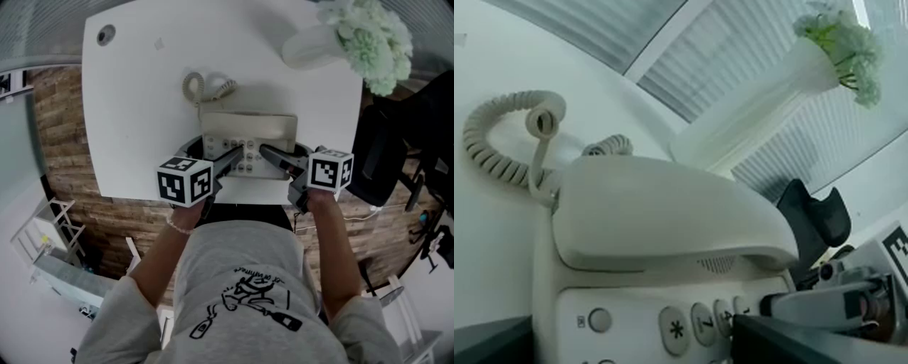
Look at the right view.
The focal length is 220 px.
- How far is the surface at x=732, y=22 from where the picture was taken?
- approx. 41.1 cm
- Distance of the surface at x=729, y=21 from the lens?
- approx. 40.7 cm
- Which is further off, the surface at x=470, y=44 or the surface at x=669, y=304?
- the surface at x=470, y=44
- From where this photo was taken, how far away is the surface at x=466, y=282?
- approx. 6.6 cm
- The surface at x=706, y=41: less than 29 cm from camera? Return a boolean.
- false
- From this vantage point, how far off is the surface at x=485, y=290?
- approx. 7.2 cm
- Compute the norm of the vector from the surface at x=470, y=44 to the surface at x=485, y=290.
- approx. 24.1 cm
